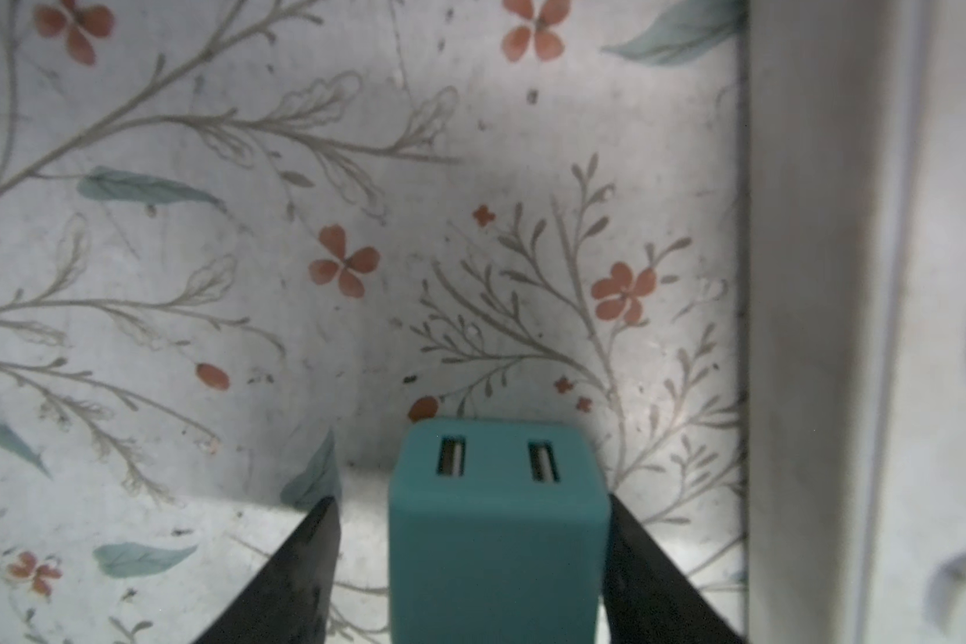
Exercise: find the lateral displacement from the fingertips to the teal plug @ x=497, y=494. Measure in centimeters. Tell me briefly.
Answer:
Roughly 0.6 cm right for the teal plug.
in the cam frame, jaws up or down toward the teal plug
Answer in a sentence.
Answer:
Head up to aim at the teal plug.
